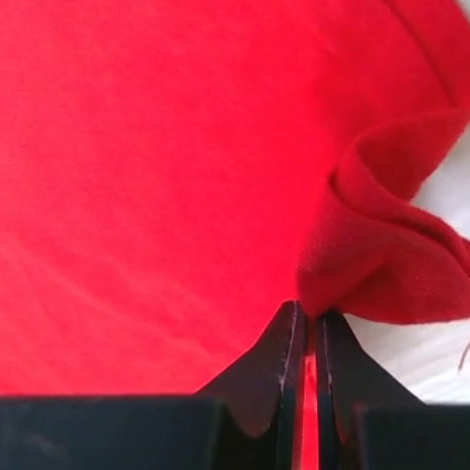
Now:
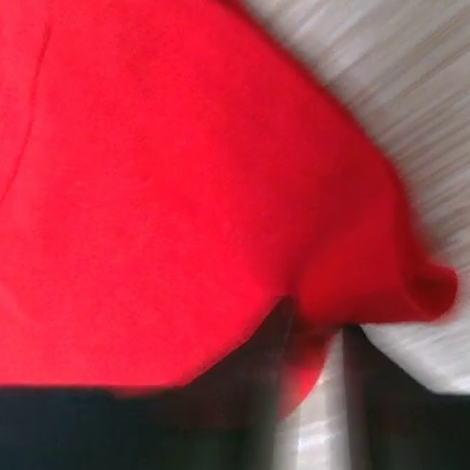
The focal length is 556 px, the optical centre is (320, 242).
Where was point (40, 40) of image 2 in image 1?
out of view
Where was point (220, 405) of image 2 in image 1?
on the gripper
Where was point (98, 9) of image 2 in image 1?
out of view
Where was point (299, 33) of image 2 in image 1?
out of view
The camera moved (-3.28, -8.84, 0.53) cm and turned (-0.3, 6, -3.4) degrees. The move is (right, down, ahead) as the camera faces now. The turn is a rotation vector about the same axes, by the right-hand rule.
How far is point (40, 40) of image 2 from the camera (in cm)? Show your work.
Same point in image 1: out of view, so can't triangulate
Depth ~ 13.5 cm
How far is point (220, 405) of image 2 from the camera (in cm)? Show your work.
Same point in image 1: it moves with the camera, so can't triangulate
Depth ~ 7.6 cm
